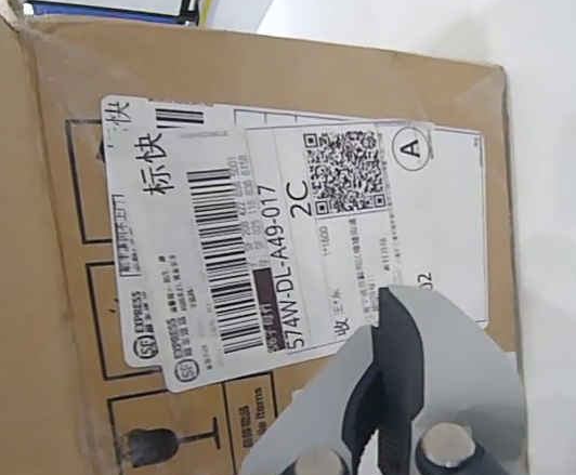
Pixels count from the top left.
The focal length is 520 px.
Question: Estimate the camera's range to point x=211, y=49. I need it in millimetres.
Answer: 192 millimeters.

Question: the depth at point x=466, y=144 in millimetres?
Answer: 200 millimeters.

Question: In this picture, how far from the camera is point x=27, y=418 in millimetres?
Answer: 161 millimeters.

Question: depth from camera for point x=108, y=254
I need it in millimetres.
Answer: 180 millimeters.

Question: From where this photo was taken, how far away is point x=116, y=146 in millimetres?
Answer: 184 millimeters.

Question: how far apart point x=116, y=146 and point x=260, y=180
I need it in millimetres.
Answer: 45 millimeters.

